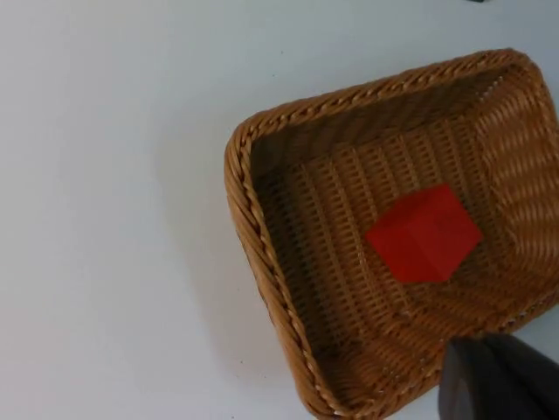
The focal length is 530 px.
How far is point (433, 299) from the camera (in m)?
0.42
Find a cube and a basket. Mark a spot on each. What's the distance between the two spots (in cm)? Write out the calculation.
Cube: at (425, 233), depth: about 36.1 cm
Basket: at (327, 254), depth: about 38.6 cm
Offset across the image: about 6.5 cm
Depth offset = 38.6 - 36.1 = 2.5 cm
Total distance = sqrt(offset across the image^2 + depth offset^2) = sqrt(6.5^2 + 2.5^2) = 7.0 cm
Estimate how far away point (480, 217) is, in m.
0.46
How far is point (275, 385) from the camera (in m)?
0.36
